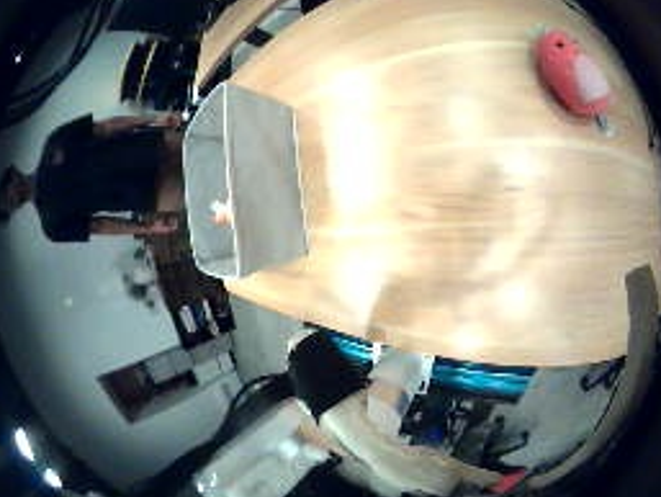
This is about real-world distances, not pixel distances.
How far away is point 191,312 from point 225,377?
1516 mm

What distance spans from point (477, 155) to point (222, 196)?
0.533 m

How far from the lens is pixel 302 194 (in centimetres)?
37.1

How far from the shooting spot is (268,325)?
1.943m

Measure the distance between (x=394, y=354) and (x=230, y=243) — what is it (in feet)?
1.512

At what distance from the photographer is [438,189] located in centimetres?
24.0

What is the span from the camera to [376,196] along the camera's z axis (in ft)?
0.963

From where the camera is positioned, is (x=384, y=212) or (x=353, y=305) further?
(x=353, y=305)

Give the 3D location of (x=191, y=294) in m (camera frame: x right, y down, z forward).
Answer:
(-1.693, 0.582, 1.974)

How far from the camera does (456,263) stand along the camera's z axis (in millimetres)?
244

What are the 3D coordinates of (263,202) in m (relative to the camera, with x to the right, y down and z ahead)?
(-0.108, -0.075, 0.294)

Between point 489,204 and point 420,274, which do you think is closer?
point 489,204

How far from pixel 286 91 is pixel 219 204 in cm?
29.9

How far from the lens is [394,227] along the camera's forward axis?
0.287m

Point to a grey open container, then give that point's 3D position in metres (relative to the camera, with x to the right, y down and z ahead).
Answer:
(250, 173), at (-0.123, -0.116, 0.271)

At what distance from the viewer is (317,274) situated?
1.285 feet

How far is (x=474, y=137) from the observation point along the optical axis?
19.6 cm

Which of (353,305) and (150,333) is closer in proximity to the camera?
(353,305)
